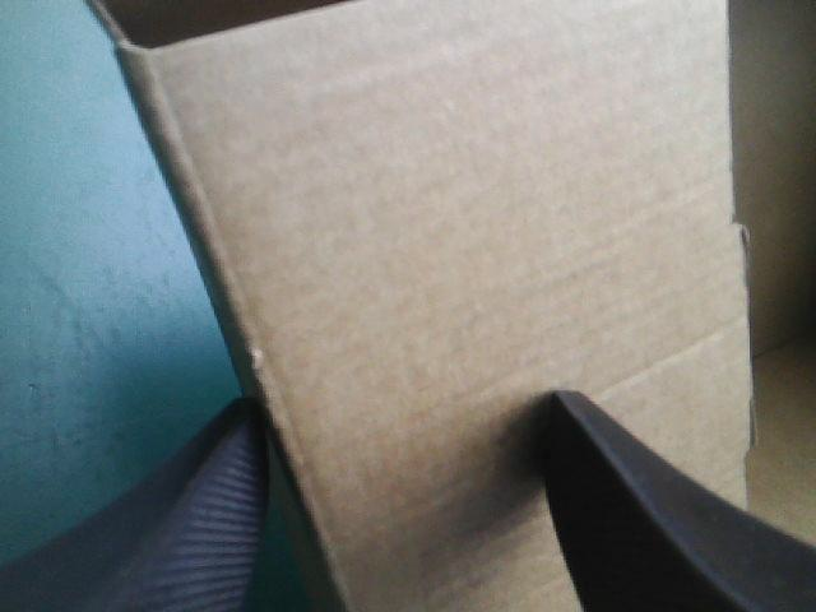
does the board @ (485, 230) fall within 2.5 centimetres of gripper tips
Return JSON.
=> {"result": false}
